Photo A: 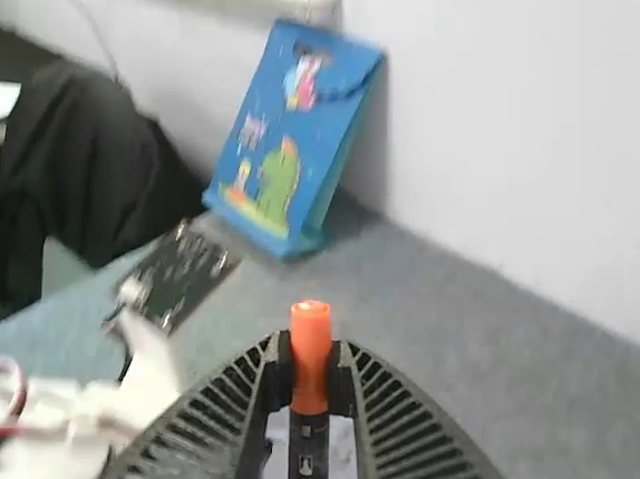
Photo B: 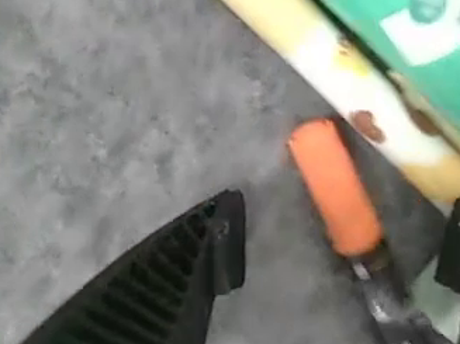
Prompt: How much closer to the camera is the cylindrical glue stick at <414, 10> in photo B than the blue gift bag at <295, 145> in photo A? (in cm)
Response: 53

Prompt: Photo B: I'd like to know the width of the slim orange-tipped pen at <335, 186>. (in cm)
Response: 1

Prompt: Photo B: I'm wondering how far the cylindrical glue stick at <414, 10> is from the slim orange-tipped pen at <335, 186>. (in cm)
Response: 4

